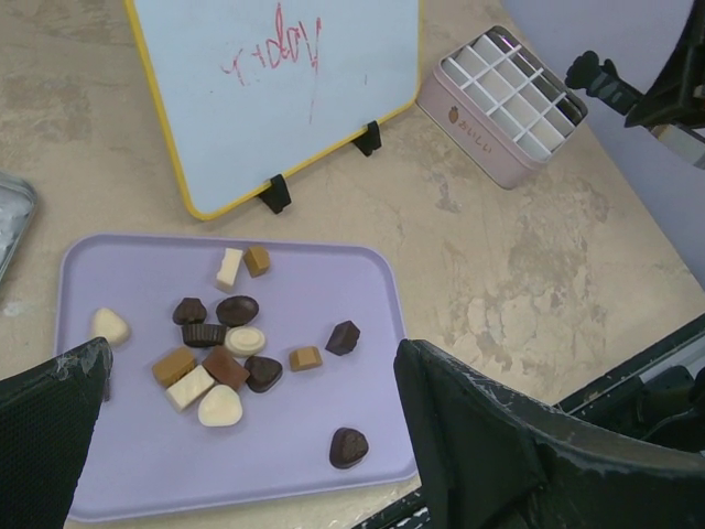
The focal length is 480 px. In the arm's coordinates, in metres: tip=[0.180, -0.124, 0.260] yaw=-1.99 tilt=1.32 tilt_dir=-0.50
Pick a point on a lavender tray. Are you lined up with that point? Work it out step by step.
Lavender tray: pixel (169, 465)
Where the gripper would land if it went straight down: (180, 444)
Offset right in the image: about -0.006 m
Offset up in the image: about -0.015 m
Image right, in the arm's axes = (cos(yaw), sin(yaw)) = (cos(-1.99), sin(-1.99)) = (-0.407, -0.913)
Image up, in the arm's axes = (-sin(yaw), cos(yaw)) = (0.913, -0.407)
Move = offset right * image right + offset up * image up = -0.006 * (-0.407, -0.913) + (-0.015) * (0.913, -0.407) = (-0.011, 0.012) m
New position = tip + move = (0.180, -0.124) + (-0.011, 0.012) = (0.169, -0.112) m
Distance to move = sqrt((-0.011)^2 + 0.012^2) = 0.016 m
Lined up (within 0.02 m)? 0.016 < 0.02, so yes
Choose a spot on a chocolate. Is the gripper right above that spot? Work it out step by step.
Chocolate: pixel (237, 309)
Where the gripper would land if it went straight down: (180, 444)
Offset right in the image: about 0.034 m
Offset up in the image: about 0.107 m
Image right, in the arm's axes = (cos(yaw), sin(yaw)) = (cos(-1.99), sin(-1.99)) = (-0.407, -0.913)
Image up, in the arm's axes = (-sin(yaw), cos(yaw)) = (0.913, -0.407)
Move = offset right * image right + offset up * image up = 0.034 * (-0.407, -0.913) + 0.107 * (0.913, -0.407) = (0.084, -0.075) m
New position = tip + move = (0.180, -0.124) + (0.084, -0.075) = (0.264, -0.199) m
Distance to move = sqrt(0.084^2 + (-0.075)^2) = 0.113 m
Lined up (within 0.02 m)? 0.113 >= 0.02, so no
